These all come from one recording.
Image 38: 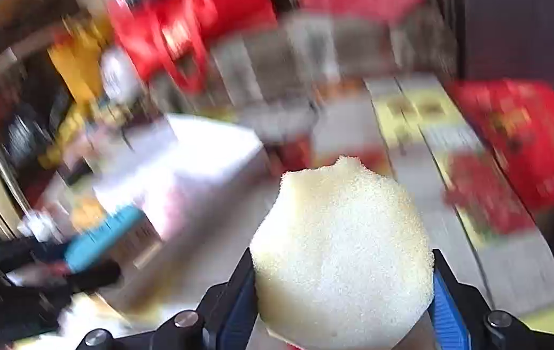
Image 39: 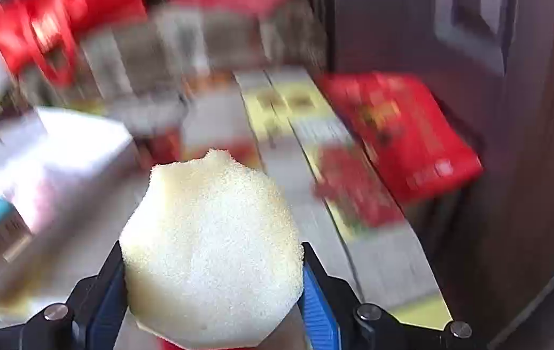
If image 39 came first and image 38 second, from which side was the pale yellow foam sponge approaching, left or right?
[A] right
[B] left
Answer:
[B] left
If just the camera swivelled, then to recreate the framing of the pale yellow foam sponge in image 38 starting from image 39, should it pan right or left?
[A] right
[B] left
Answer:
[B] left
